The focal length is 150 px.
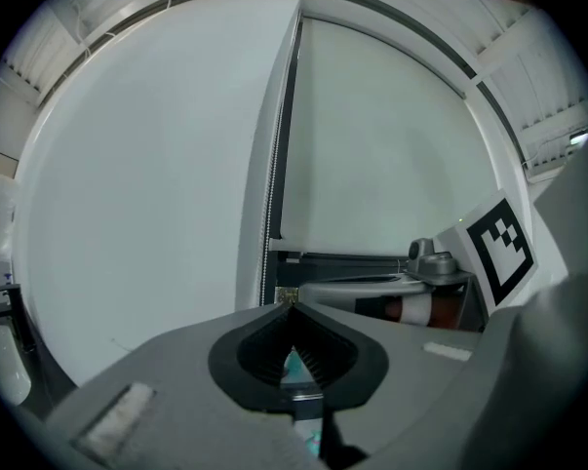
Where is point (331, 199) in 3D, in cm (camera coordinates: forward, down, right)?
(29.1, -7.3, 7.6)

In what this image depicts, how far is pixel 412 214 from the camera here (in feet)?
1.063

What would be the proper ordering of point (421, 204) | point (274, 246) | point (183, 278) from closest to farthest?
point (183, 278), point (274, 246), point (421, 204)

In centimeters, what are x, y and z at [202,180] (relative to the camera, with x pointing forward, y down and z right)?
(9.1, -3.9, -6.5)

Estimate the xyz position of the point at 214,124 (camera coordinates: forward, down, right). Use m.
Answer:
(0.094, -0.091, -0.065)

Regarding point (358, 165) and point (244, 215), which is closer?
point (244, 215)

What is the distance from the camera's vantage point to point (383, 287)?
0.094 metres

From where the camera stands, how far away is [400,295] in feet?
0.282

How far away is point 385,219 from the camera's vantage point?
0.309 metres

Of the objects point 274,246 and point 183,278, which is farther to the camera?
point 274,246

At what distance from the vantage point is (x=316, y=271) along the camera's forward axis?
367mm

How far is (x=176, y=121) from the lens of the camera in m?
0.089

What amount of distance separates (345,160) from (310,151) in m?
0.082

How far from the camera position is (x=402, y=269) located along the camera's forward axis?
0.393m

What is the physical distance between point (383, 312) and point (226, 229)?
0.403 feet

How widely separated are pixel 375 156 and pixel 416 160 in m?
0.168

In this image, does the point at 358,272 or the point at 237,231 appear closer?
the point at 237,231

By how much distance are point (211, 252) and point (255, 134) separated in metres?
0.096

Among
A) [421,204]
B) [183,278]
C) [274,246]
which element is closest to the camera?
[183,278]

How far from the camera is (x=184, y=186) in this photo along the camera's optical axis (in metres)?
0.089

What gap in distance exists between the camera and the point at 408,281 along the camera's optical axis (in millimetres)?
98

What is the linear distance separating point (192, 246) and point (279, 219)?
0.635ft

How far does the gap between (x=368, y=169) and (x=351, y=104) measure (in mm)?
209
